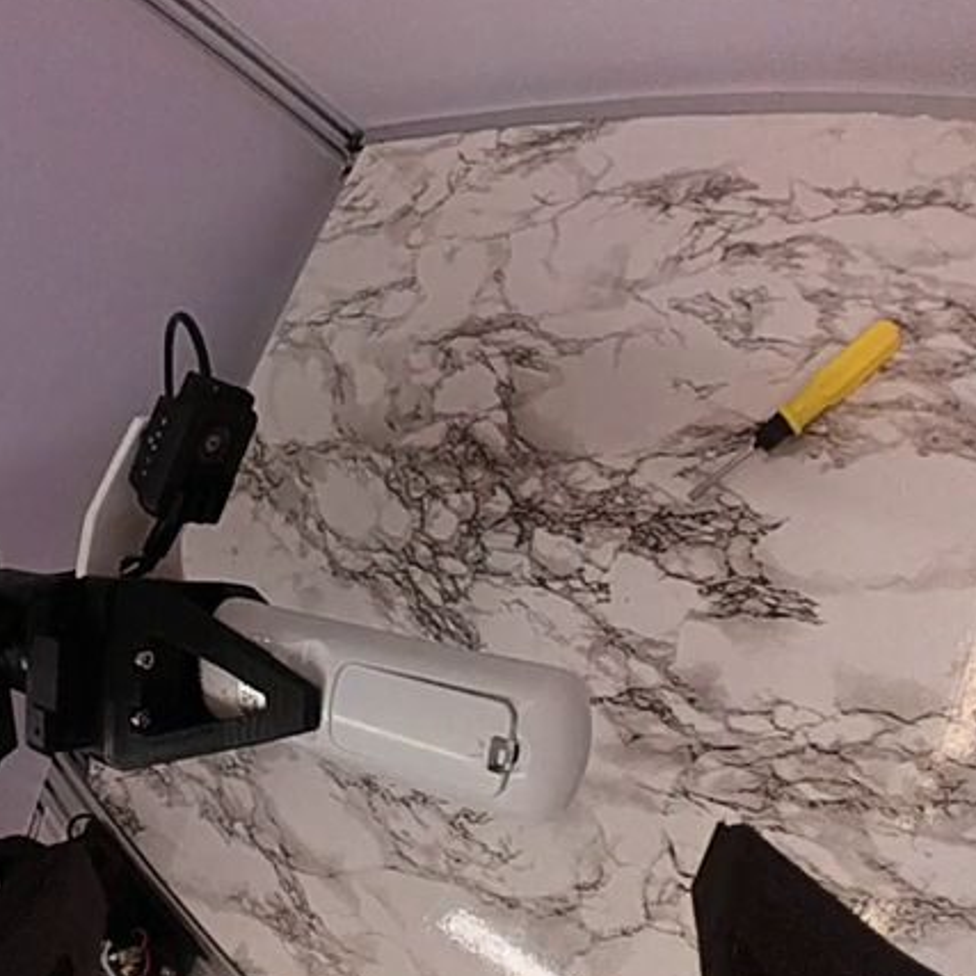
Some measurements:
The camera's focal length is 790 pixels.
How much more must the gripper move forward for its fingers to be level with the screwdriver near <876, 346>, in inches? 11.2 inches
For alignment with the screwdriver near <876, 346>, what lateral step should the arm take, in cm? 25.4 centimetres right
